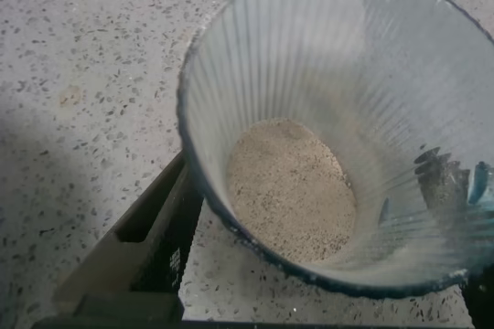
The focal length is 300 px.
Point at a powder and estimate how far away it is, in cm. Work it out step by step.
Pixel: (291, 195)
Opposite edges: (239, 140), (342, 244)
Size in the image = sqrt((342 - 239)**2 + (244 - 140)**2) = 146 px
Physical size ~ 8.2 cm
Distance = focal length * physical size / size in the image = 300 * 8.2 / 146 = 16.8 cm
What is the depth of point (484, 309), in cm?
8.1
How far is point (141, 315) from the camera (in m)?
0.06
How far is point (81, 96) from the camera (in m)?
0.17
